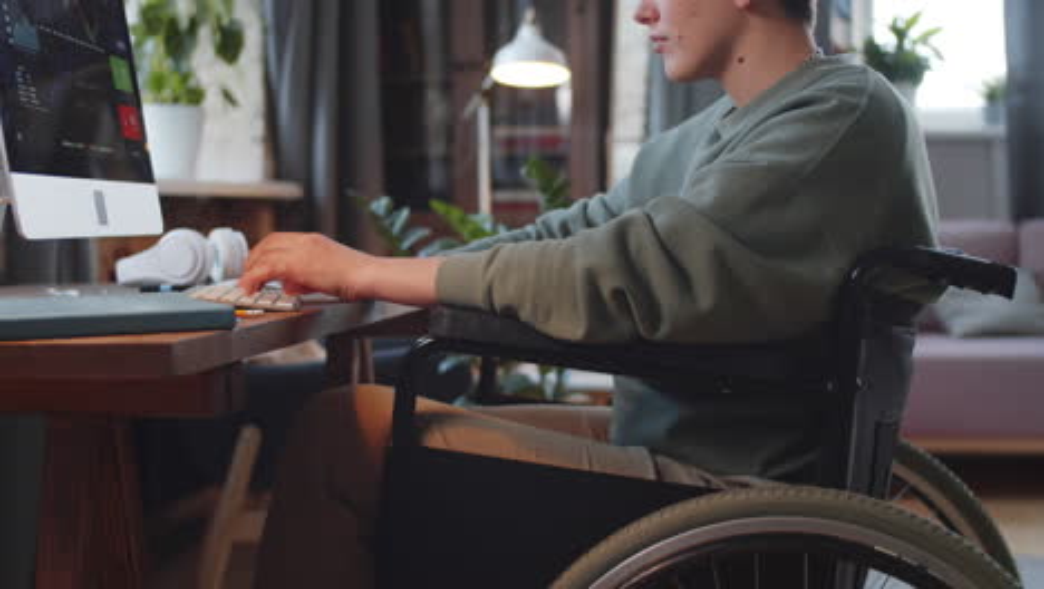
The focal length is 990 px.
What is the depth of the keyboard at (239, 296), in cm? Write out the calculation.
Edge pixels: (188, 293), (298, 296)
Real size ≈ 11.0 cm
Apparent size = √((298 - 188)² + (296 - 293)²) = 110 px
Depth = focal length × real size / apparent size = 990 × 11.0 / 110 = 99.0 cm
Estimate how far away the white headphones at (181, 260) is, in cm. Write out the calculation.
Edge pixels: (118, 260), (246, 257)
Real size ≈ 16.8 cm
Apparent size = √((246 - 118)² + (260 - 257)²) = 128 px
Depth = focal length × real size / apparent size = 990 × 16.8 / 128 = 129.9 cm
